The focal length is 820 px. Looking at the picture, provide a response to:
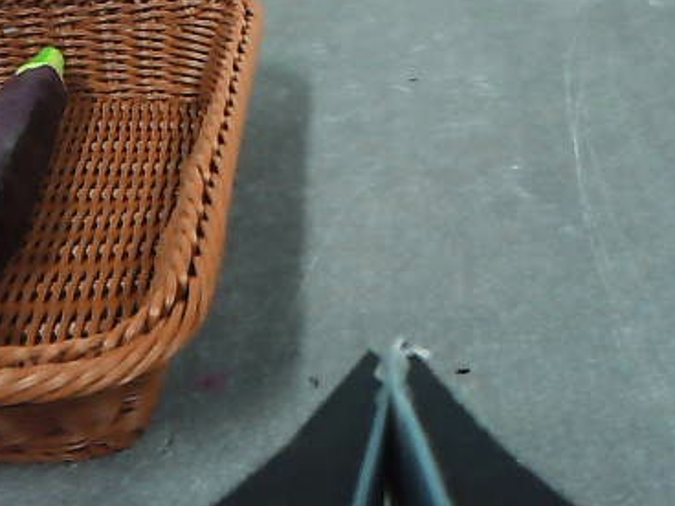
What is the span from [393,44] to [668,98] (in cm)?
17.4

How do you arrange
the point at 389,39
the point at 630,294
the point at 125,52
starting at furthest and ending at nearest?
the point at 389,39, the point at 125,52, the point at 630,294

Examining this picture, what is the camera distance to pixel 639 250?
34.5cm

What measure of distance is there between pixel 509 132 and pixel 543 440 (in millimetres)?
205

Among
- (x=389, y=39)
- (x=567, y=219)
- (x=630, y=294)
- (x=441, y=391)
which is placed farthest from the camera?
(x=389, y=39)

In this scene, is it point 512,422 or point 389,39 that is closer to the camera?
point 512,422

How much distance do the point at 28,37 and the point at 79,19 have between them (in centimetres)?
2.8

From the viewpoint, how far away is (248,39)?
1.255 ft

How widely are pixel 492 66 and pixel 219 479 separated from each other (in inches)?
12.69

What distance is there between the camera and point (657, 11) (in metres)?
0.559

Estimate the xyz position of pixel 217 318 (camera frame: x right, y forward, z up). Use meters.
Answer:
(-0.046, 0.322, -0.025)

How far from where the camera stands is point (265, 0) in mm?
592

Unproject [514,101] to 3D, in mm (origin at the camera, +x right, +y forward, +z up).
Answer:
(100, 456, 85)

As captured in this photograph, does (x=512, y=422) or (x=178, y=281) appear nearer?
(x=178, y=281)

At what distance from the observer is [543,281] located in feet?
1.088

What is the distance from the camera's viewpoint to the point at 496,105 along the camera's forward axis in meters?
0.455

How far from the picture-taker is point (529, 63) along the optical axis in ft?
1.626

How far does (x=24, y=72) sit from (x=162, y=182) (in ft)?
0.278

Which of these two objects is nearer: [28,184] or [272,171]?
[28,184]

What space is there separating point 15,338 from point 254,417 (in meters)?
0.094

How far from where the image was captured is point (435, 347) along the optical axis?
1.001 ft

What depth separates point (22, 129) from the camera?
0.348 metres

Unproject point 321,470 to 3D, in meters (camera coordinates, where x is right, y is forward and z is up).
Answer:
(-0.002, 0.090, -0.023)
